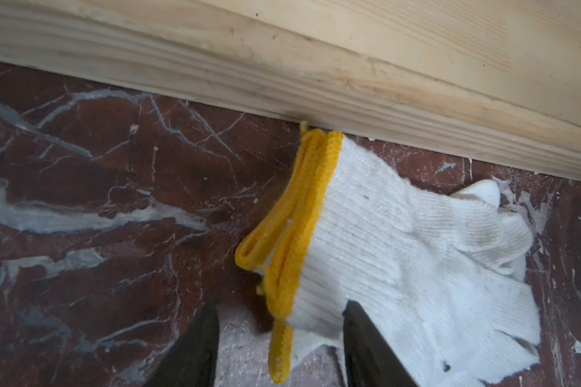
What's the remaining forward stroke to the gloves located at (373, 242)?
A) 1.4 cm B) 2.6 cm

B

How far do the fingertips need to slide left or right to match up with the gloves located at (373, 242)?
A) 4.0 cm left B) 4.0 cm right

B

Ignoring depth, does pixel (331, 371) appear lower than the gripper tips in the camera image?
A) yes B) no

A

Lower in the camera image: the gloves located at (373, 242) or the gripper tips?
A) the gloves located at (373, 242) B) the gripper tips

B

